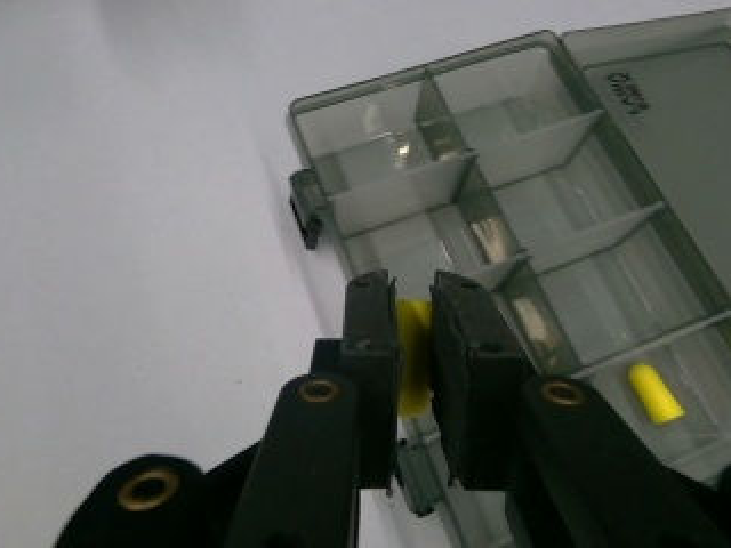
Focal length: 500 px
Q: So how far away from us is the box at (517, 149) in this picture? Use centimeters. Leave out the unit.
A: 21.7
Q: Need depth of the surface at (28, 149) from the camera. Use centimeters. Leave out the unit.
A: 25.0
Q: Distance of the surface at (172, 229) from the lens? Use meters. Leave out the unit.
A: 0.236
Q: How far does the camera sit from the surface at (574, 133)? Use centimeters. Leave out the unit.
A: 22.4
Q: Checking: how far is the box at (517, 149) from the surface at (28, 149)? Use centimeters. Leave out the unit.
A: 24.1
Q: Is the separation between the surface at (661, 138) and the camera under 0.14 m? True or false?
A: false
